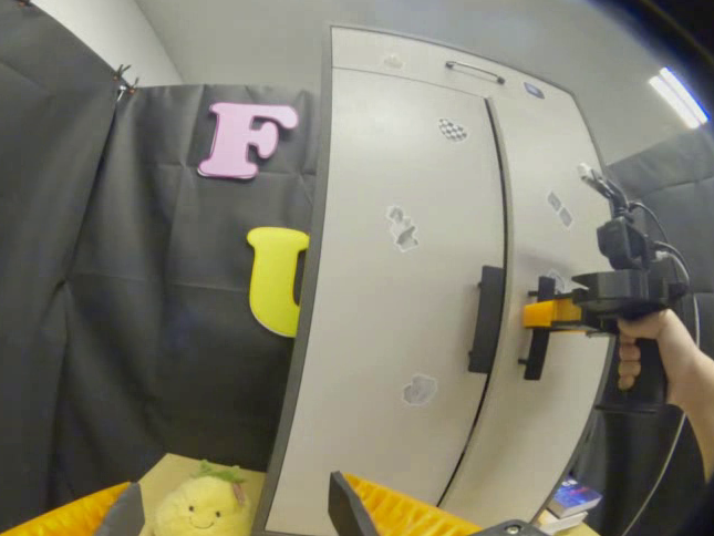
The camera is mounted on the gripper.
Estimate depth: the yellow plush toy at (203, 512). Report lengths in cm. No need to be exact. approx. 45 cm
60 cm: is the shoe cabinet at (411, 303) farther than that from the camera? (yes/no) no
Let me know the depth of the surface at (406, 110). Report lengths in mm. approx. 528 mm
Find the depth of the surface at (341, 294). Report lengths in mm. approx. 469 mm
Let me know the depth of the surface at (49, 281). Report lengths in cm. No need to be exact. approx. 70 cm
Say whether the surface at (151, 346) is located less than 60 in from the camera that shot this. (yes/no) yes
